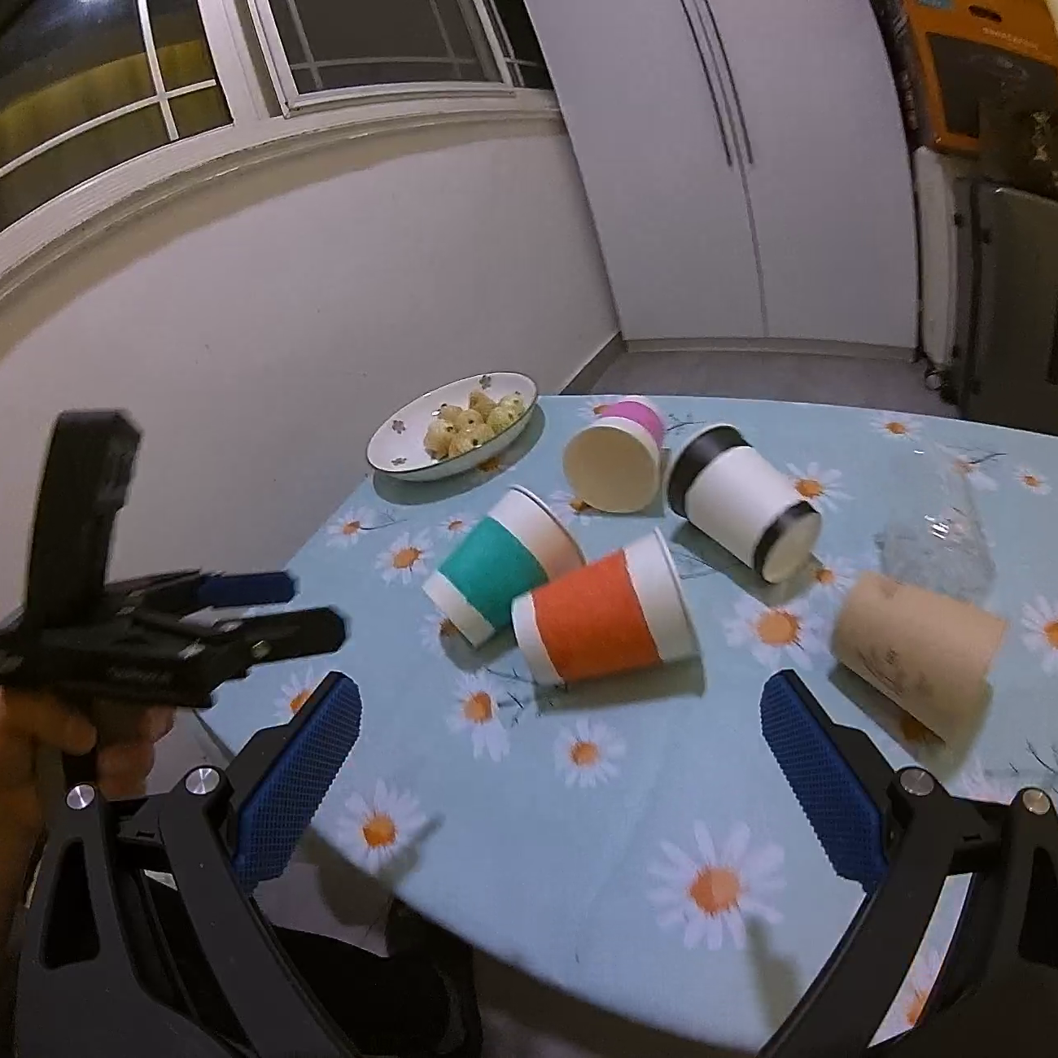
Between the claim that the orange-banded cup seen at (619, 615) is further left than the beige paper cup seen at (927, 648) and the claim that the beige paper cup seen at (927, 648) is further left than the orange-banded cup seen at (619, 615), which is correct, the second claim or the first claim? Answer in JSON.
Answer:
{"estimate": "the first claim"}
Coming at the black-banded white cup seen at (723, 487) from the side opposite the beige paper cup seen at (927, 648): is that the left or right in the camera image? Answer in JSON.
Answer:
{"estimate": "left"}
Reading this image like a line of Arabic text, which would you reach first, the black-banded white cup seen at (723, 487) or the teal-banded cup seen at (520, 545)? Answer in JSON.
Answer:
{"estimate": "the black-banded white cup"}
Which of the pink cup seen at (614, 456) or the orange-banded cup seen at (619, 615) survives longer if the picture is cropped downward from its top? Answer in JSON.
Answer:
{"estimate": "the orange-banded cup"}
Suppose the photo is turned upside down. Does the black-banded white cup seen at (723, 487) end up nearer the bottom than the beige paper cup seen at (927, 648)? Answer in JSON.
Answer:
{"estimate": "yes"}
